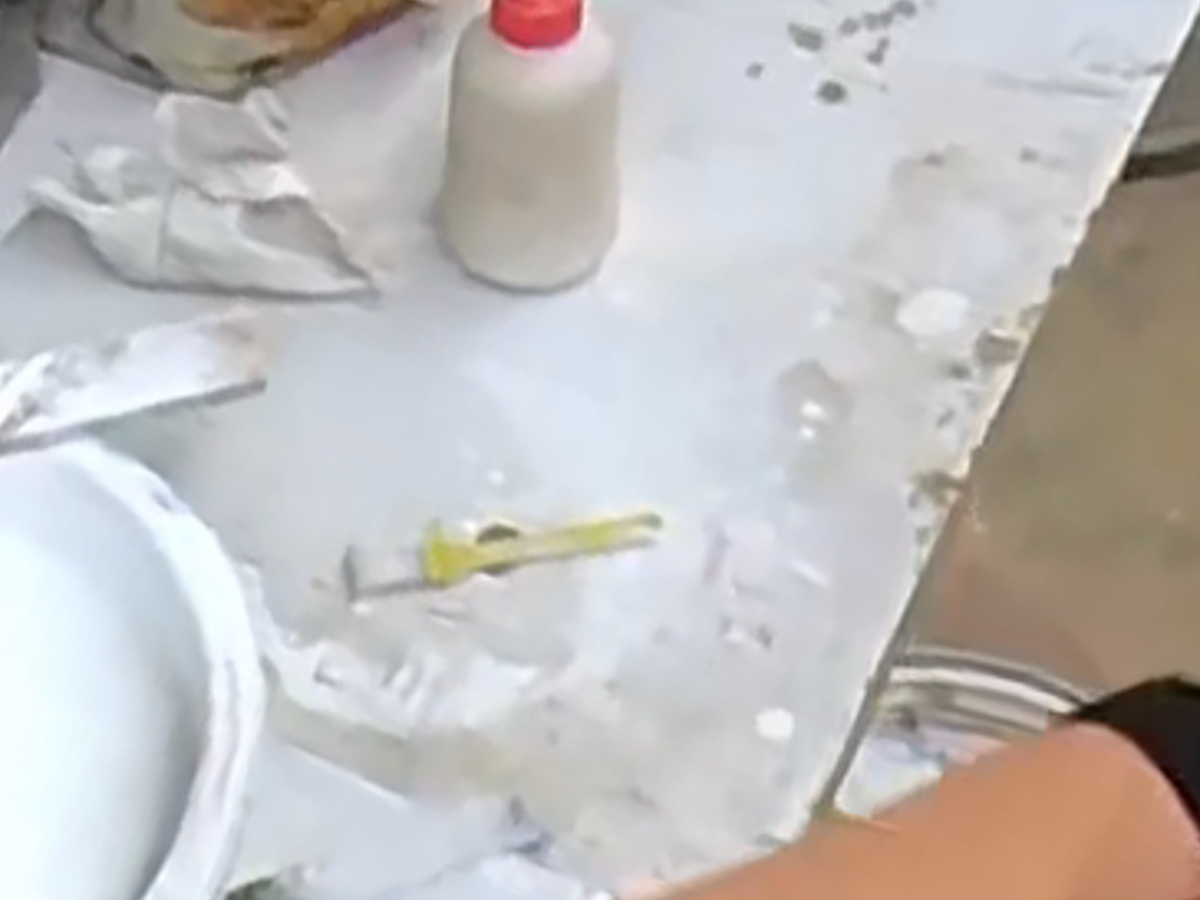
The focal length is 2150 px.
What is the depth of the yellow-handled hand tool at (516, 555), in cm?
69.6
